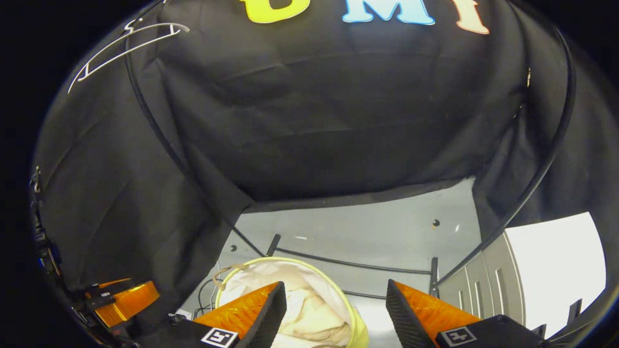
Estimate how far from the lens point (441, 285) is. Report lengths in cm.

Around 61.0 cm.

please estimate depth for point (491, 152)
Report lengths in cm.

About 83.6 cm from the camera.

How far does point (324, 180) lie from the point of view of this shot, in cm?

Around 114.1 cm.

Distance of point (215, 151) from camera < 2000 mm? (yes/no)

Yes

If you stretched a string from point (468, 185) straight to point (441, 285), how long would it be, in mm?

Estimated: 862 mm.

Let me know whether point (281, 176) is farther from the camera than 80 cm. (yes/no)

Yes

